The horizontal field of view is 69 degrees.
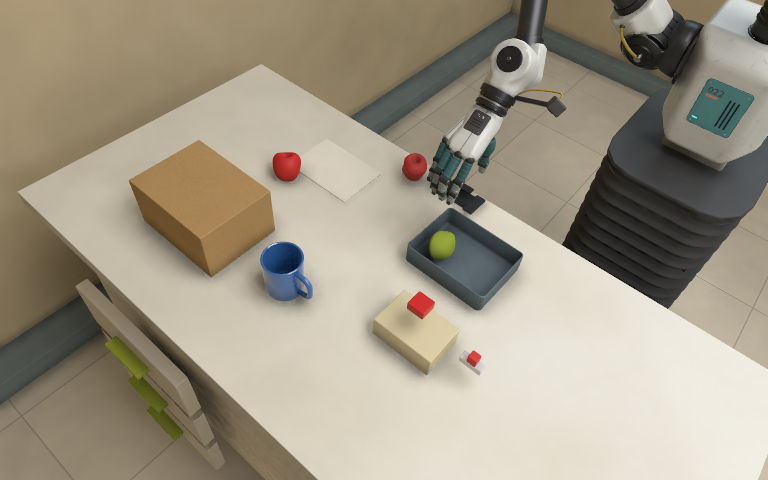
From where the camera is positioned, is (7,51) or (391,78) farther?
(391,78)

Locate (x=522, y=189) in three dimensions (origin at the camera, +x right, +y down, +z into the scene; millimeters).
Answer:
(611, -223, 2480)

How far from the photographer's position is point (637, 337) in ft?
3.556

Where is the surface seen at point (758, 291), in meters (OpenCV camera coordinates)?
(1.466, 0.202, 2.199)

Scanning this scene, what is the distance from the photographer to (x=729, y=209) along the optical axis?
3.796ft

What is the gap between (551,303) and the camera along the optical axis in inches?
44.16

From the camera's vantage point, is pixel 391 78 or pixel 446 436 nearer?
pixel 446 436

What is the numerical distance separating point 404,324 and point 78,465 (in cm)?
121.3

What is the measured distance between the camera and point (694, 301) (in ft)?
7.047

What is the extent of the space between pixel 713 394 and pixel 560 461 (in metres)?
0.332

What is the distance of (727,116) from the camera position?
1.092 meters

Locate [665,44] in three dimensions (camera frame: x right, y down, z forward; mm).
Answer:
(552, -383, 1102)

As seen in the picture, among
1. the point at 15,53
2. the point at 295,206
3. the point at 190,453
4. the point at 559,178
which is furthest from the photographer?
the point at 559,178

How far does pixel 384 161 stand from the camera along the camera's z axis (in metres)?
1.357

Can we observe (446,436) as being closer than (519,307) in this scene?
Yes

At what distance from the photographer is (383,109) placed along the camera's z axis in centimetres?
265.1

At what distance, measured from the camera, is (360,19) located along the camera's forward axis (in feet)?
7.455

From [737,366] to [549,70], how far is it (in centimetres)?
236.8

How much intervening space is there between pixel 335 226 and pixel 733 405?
2.710 ft

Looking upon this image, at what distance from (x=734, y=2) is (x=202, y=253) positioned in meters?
1.127

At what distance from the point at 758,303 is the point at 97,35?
7.946 ft

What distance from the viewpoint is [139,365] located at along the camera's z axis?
4.003 feet

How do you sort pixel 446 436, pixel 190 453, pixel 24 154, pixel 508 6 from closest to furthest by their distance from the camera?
pixel 446 436, pixel 24 154, pixel 190 453, pixel 508 6
